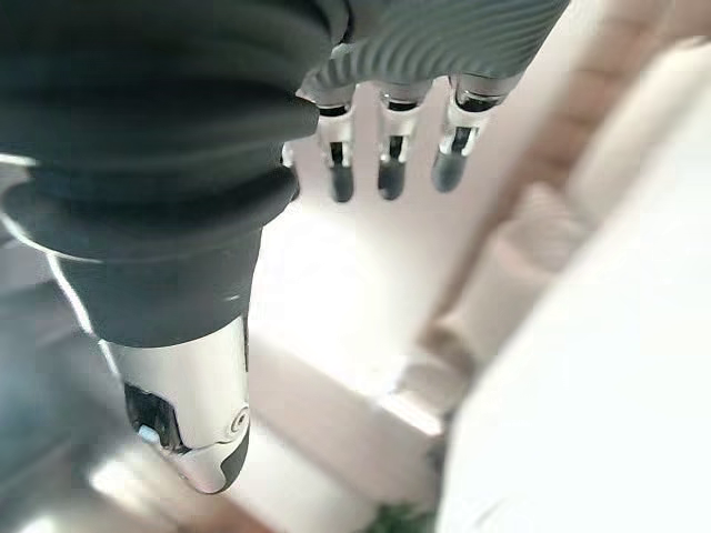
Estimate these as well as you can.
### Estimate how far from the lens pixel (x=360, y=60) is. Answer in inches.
3.2 inches.

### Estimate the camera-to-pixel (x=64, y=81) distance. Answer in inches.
1.9 inches.

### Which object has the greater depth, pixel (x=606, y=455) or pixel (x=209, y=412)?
Pixel (x=606, y=455).

